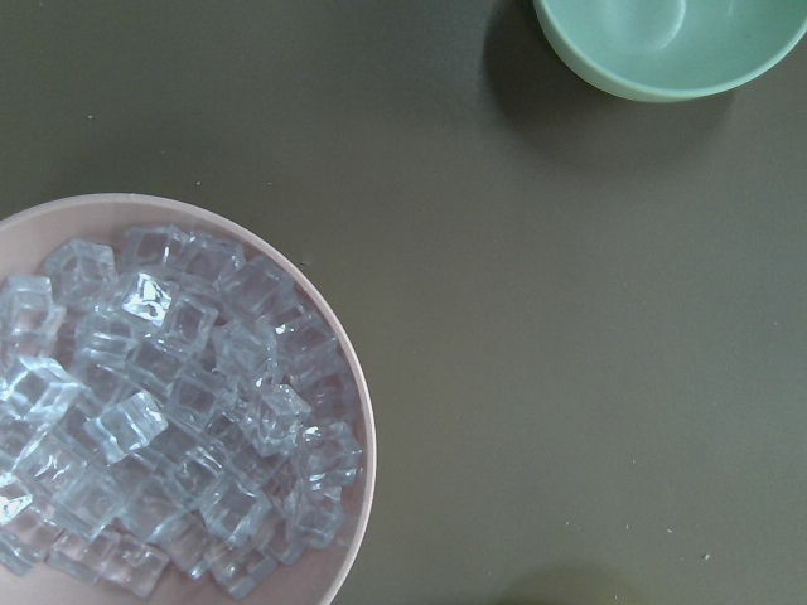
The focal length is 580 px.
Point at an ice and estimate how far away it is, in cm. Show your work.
Location: (80, 270)
Endpoints: (56, 295), (106, 246)
Size in pixels = √((106 − 56)² + (295 − 246)²) = 70 px
Physical size ≈ 3.1 cm
Depth = focal length × physical size ÷ size in pixels = 580 × 3.1 ÷ 70 = 25.7 cm
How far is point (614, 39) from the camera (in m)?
0.313
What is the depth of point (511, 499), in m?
0.322
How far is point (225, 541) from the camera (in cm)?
27.6
